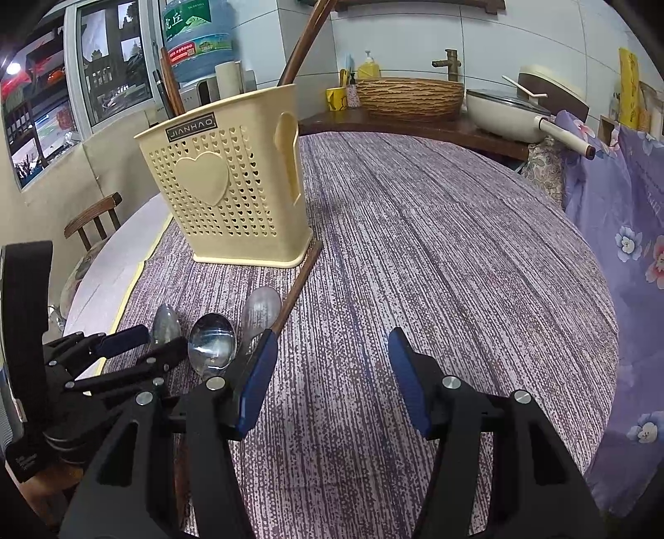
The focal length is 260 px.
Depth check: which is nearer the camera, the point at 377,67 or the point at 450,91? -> the point at 450,91
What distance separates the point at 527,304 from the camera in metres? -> 0.170 metres
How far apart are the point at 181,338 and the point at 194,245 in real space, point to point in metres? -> 0.115 metres
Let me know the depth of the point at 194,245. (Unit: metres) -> 0.245 metres
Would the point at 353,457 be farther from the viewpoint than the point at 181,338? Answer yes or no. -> no
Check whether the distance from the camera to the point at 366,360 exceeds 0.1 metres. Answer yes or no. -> yes
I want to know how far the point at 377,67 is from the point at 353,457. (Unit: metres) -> 1.250 metres
